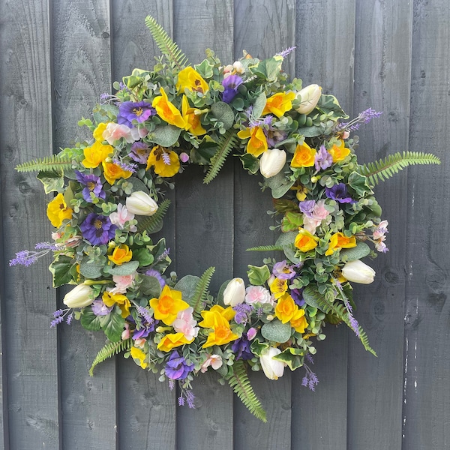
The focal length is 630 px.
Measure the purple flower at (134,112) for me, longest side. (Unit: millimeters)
56 millimeters
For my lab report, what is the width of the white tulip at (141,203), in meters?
0.035 meters
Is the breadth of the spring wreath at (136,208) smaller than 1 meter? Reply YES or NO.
YES
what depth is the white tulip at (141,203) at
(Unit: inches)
37.4 inches
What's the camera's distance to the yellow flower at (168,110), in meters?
0.928 meters
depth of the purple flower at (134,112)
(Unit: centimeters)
94.8 centimeters
